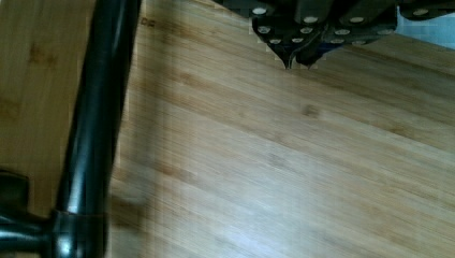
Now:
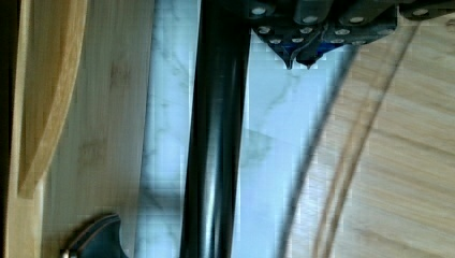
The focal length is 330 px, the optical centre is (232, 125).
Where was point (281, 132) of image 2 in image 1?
out of view
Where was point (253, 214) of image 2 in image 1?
out of view
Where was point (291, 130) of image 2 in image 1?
out of view
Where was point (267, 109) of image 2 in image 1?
out of view
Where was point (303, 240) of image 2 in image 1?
out of view
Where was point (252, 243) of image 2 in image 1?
out of view
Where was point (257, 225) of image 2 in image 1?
out of view
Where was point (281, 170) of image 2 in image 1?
out of view
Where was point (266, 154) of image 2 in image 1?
out of view
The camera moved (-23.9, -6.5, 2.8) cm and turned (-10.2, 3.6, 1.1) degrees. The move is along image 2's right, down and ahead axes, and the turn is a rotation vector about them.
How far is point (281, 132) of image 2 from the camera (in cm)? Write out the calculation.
Same point in image 1: out of view, so can't triangulate
Depth ≈ 20.6 cm
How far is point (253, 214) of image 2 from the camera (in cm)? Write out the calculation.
Same point in image 1: out of view, so can't triangulate
Depth ≈ 20.8 cm
